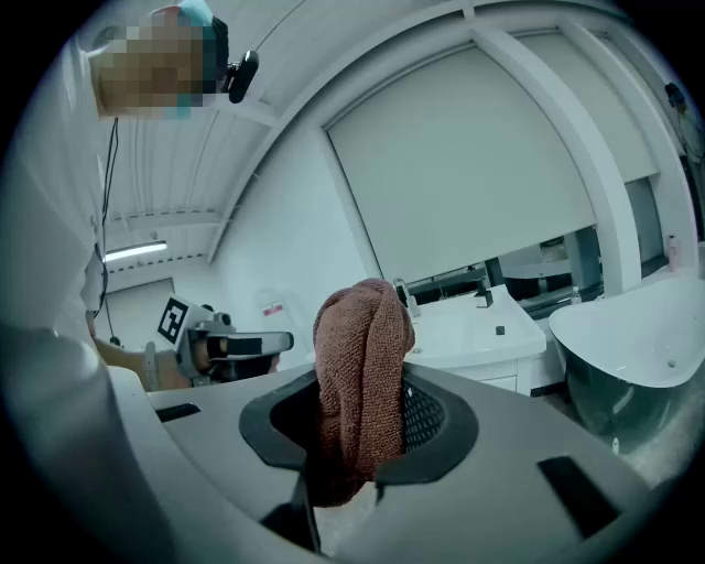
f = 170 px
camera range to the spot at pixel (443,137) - 30.9 inches
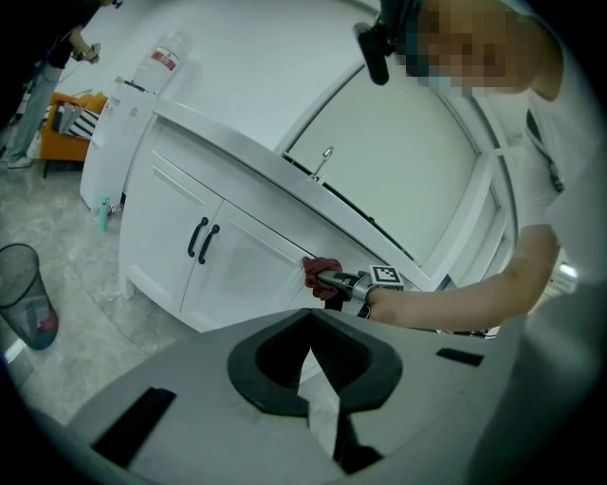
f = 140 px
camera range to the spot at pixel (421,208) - 38.1 inches
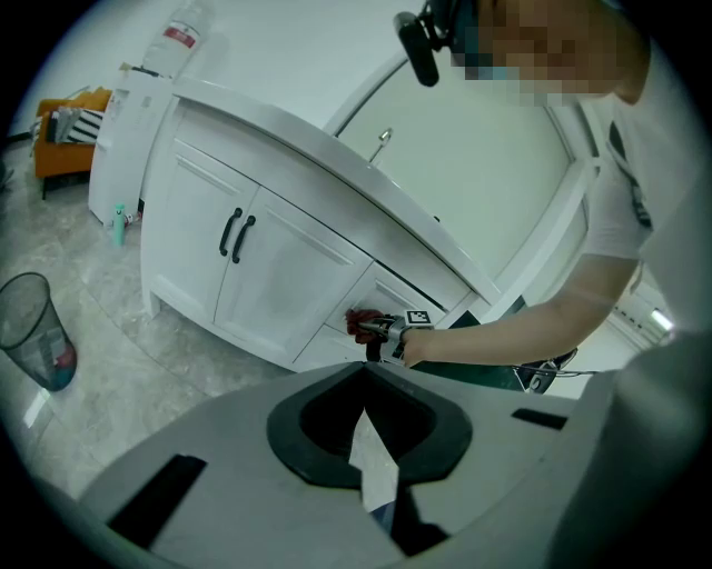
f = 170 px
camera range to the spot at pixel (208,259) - 13.1 inches
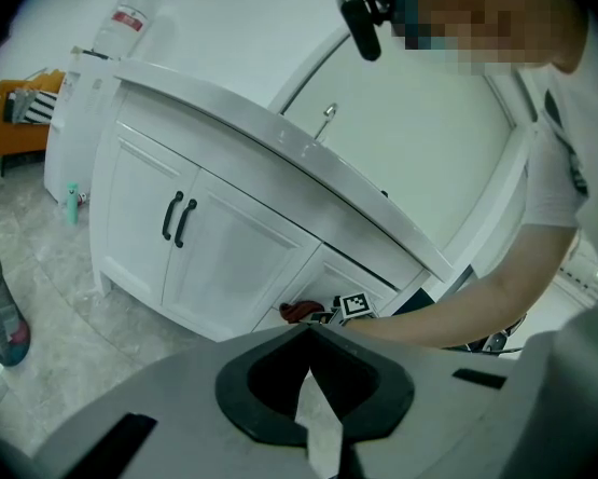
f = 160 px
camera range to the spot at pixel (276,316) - 16.2 inches
